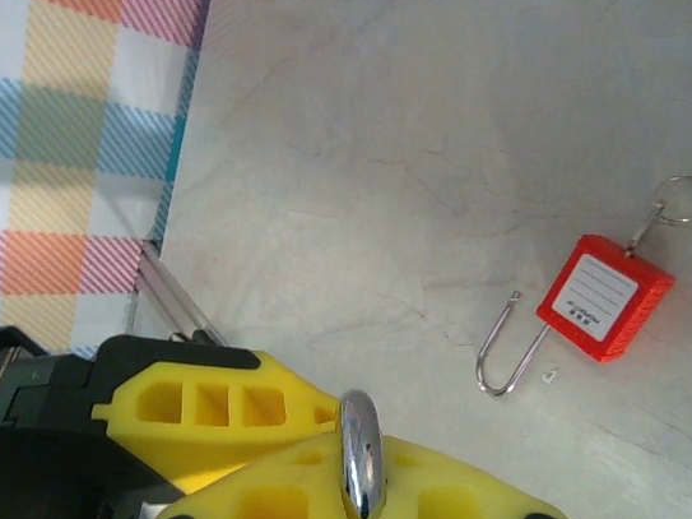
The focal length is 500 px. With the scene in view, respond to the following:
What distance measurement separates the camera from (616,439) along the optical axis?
228 mm

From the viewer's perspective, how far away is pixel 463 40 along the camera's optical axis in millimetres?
303

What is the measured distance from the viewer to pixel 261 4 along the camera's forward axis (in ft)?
1.59

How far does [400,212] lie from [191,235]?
12.93 inches

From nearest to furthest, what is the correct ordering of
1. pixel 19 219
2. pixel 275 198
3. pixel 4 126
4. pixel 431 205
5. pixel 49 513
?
pixel 49 513 < pixel 431 205 < pixel 275 198 < pixel 4 126 < pixel 19 219

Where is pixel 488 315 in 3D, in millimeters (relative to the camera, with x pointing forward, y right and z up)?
(283, 81, -32)

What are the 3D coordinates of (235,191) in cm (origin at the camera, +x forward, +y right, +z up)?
(51.0, -11.2, 6.8)

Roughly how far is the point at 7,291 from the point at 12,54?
283 millimetres

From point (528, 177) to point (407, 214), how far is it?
8.8 centimetres

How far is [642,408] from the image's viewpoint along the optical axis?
0.22m

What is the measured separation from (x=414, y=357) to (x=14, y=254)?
0.54m

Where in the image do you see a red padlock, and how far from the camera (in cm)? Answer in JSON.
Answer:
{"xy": [603, 296], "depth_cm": 21.6}

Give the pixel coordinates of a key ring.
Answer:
[684,198]

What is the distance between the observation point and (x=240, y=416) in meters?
0.12

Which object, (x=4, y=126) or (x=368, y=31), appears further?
(x=4, y=126)

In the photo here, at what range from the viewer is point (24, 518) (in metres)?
0.10

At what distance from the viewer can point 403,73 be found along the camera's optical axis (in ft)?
1.11

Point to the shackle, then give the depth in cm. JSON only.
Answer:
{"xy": [360, 455], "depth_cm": 7.1}

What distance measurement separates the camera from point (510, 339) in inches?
10.68

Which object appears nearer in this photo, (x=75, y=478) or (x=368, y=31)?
(x=75, y=478)
